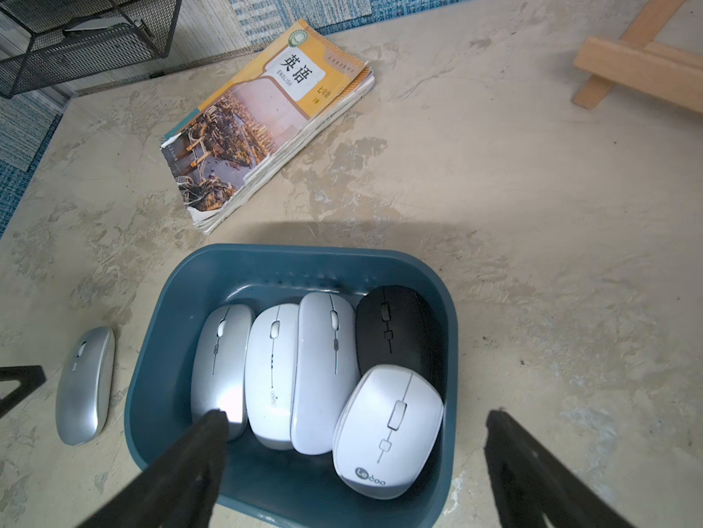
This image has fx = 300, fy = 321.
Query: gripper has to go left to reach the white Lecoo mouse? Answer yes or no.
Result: no
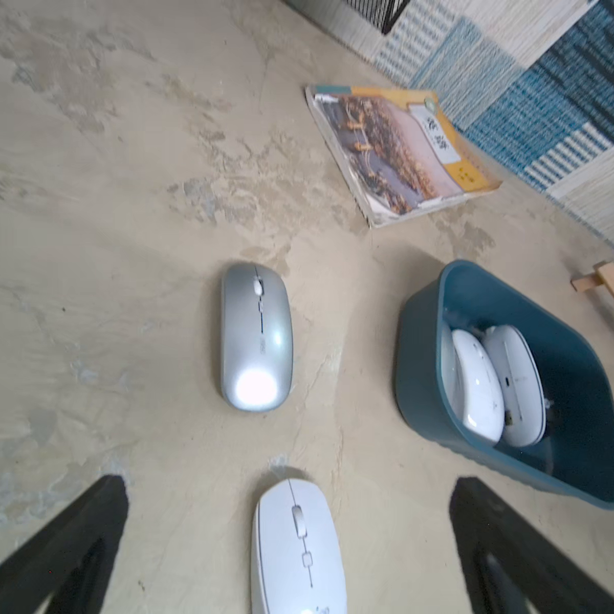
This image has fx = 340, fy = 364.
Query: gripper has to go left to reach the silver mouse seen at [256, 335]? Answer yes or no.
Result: yes
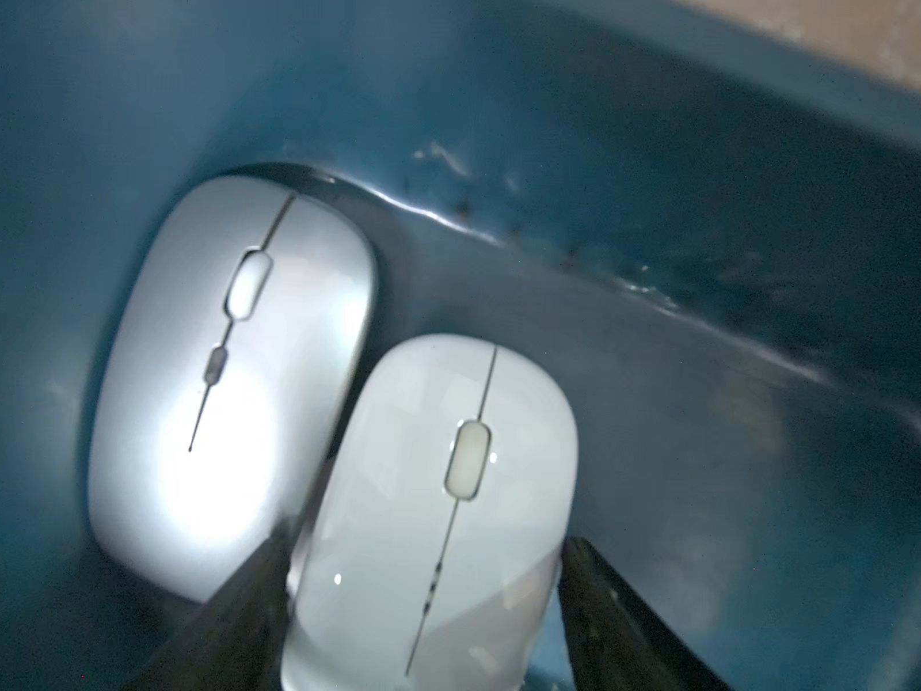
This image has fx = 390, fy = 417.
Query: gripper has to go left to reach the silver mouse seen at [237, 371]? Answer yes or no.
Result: yes
